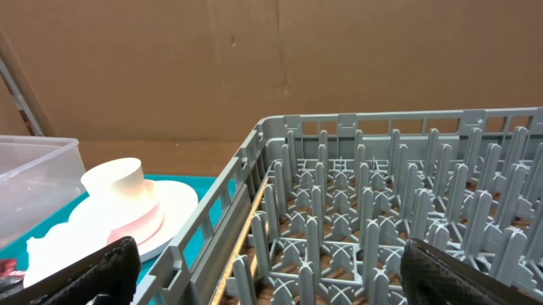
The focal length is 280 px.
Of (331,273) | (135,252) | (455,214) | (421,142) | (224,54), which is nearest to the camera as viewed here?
(135,252)

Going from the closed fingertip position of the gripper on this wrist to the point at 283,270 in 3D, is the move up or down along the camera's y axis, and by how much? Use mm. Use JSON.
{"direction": "down", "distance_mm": 97}

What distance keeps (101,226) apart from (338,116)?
376 millimetres

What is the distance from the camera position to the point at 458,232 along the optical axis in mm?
316

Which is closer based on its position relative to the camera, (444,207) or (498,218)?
(498,218)

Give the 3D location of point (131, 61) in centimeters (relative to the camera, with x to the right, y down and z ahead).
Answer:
(-33.1, -21.8, 66.1)

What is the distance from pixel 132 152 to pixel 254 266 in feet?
1.737

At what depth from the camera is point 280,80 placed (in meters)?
0.578

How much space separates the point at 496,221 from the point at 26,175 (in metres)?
0.634

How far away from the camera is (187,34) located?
589 mm

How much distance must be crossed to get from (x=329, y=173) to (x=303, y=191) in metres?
0.092

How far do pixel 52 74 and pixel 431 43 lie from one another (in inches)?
36.83

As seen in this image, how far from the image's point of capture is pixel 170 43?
0.610 meters

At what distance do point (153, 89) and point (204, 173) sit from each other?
0.283 meters

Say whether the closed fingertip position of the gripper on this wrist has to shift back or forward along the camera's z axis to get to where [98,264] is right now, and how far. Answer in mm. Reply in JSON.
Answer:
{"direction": "back", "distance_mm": 21}

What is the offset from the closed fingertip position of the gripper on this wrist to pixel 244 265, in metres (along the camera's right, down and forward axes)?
(-0.019, 0.054, 0.119)

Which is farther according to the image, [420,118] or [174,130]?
[174,130]

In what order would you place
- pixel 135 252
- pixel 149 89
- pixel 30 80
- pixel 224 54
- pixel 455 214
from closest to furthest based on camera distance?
pixel 135 252, pixel 455 214, pixel 224 54, pixel 149 89, pixel 30 80

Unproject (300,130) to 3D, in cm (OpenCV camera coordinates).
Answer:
(5.6, -3.8, 49.1)

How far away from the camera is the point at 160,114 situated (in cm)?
70.6

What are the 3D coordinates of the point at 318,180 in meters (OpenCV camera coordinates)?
(0.072, 0.042, 0.405)

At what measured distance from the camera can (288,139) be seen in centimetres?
47.2

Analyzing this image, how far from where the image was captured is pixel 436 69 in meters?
0.490

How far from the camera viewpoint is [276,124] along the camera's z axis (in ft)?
1.609

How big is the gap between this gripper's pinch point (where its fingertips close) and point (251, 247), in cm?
25.8

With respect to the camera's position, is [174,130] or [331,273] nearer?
[331,273]

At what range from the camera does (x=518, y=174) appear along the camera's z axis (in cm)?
28.7
